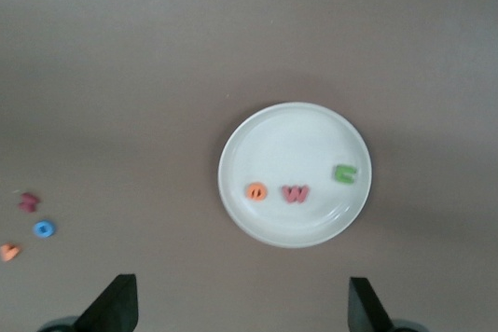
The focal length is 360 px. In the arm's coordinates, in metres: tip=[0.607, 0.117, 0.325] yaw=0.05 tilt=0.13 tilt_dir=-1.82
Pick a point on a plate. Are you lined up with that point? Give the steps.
Plate: at (296, 166)
Spot straight below the gripper: (268, 140)
Error right in the image ≈ 0.036 m
Error up in the image ≈ -0.037 m
Image right, in the arm's axes = (cos(yaw), sin(yaw)) = (cos(0.05), sin(0.05)) = (0.999, 0.050)
Image up, in the arm's axes = (-sin(yaw), cos(yaw)) = (-0.050, 0.999)
Move = error right * image right + error up * image up = 0.036 * (0.999, 0.050) + (-0.037) * (-0.050, 0.999) = (0.038, -0.035) m
Goal = tip + move = (0.607, 0.117) + (0.038, -0.035) = (0.645, 0.082) m
Length of the move = sqrt(0.038^2 + (-0.035)^2) = 0.052 m
Lined up (within 0.02 m)? 0.052 >= 0.02, so no
